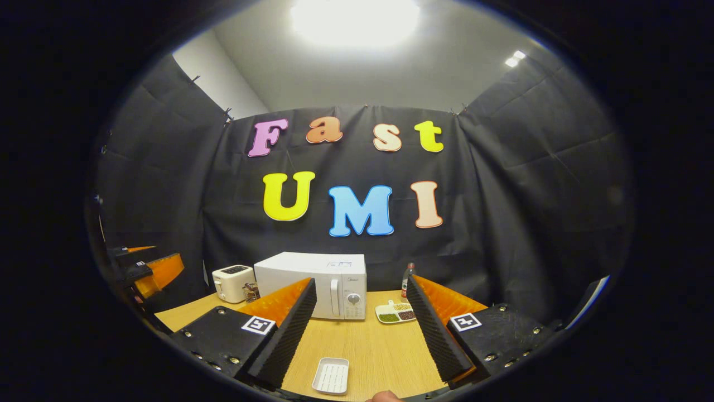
What is the true 3D distance from the white toaster at pixel (233, 282) to pixel (309, 168)? Answer in inches. Answer in JSON.
Answer:
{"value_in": 31.3}
Depth reading at the white toaster at pixel (233, 282)? Answer in inches. Answer in JSON.
Answer:
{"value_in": 21.4}
What's the camera depth reading for the white microwave at pixel (323, 296)? Answer in inches. Answer in JSON.
Answer:
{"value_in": 20.9}
Camera distance of the white divided food tray at pixel (395, 312)? Answer in inches. Answer in JSON.
Answer:
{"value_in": 22.3}
What's the distance to pixel (309, 168) from the camera position? Answer in inches. Answer in JSON.
Answer:
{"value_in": 39.2}
Which object has the greater depth, pixel (389, 254) or pixel (227, 296)? Answer in JSON.
Answer:
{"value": "pixel (389, 254)"}
Distance of the white microwave at pixel (323, 296) relative to the white divided food tray at pixel (395, 312)? Answer in inches. Answer in JSON.
Answer:
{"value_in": 11.5}
